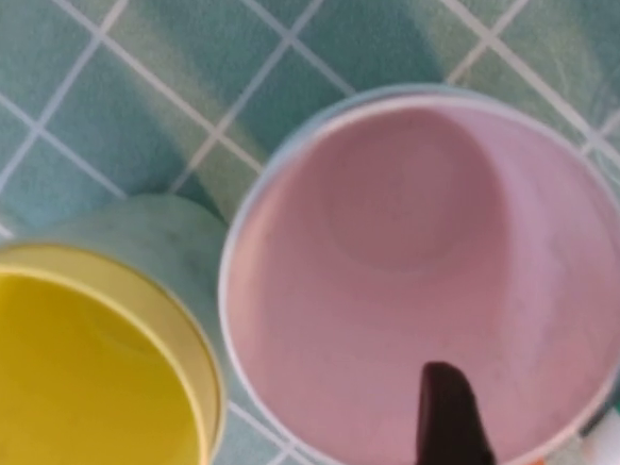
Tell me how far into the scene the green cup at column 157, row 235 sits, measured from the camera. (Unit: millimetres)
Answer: 171 mm.
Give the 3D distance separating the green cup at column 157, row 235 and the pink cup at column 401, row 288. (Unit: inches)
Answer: 3.1 in.
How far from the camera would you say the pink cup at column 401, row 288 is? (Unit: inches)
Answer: 7.9 in.
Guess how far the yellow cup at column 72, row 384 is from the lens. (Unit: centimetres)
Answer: 19.7 cm.
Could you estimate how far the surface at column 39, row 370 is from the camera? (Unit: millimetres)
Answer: 191 mm.
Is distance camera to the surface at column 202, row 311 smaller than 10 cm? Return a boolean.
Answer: False
